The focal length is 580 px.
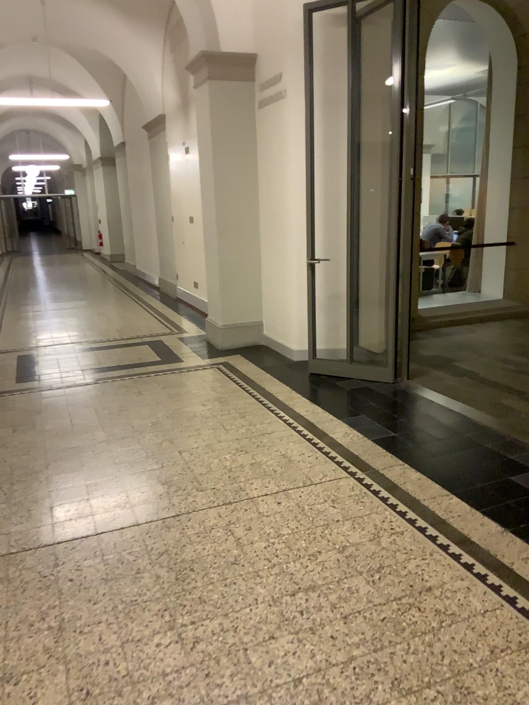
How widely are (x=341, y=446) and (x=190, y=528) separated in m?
1.29

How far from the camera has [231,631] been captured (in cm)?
216

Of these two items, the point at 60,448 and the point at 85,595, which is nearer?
the point at 85,595

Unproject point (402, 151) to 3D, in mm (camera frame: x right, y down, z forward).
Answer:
(1109, -1543, 4645)

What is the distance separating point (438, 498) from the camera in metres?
3.06

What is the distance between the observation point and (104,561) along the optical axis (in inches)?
103

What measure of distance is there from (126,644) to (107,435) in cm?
209

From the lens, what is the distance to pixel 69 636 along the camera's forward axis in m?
2.16

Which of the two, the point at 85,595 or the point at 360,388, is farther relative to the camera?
the point at 360,388

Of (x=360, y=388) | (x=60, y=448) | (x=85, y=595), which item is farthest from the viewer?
(x=360, y=388)

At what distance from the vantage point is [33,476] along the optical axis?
137 inches

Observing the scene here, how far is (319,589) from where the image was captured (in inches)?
93.7

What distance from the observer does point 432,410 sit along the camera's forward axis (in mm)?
4328

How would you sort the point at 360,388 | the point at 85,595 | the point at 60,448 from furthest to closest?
the point at 360,388 > the point at 60,448 > the point at 85,595

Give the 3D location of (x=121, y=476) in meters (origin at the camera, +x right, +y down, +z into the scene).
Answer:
(-0.84, 0.78, 3.43)

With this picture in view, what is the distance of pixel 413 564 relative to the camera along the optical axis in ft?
8.24

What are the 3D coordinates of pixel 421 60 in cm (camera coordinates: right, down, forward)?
(123, -222, 453)

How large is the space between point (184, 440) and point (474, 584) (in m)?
2.13

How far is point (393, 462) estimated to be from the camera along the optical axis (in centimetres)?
350

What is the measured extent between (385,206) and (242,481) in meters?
2.72

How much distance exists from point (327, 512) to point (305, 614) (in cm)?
78

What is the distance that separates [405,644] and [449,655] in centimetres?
15
